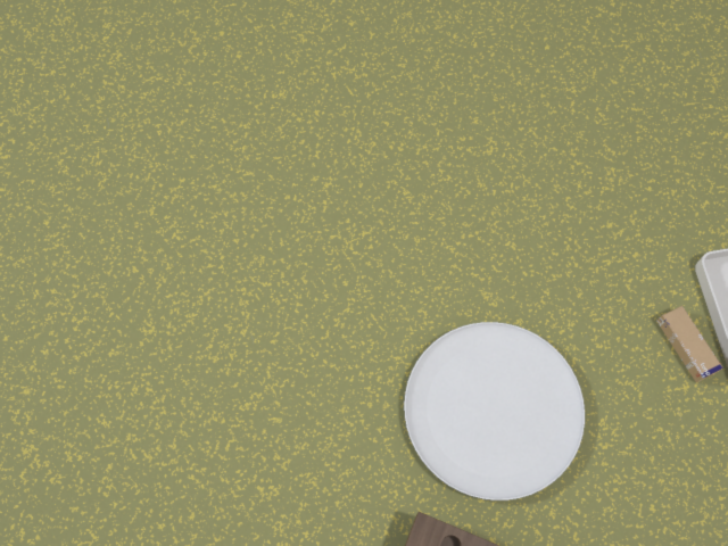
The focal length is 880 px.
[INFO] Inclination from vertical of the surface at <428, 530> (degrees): 90 deg
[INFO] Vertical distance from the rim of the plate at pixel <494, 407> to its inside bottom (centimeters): 0.7 cm
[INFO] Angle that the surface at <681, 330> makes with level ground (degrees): 1 deg
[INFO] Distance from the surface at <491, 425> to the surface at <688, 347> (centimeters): 16.1 cm
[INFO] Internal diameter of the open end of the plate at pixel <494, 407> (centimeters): 13.2 cm
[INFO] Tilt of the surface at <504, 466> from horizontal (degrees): 0 deg
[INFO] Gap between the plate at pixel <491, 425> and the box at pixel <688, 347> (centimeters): 8.3 cm
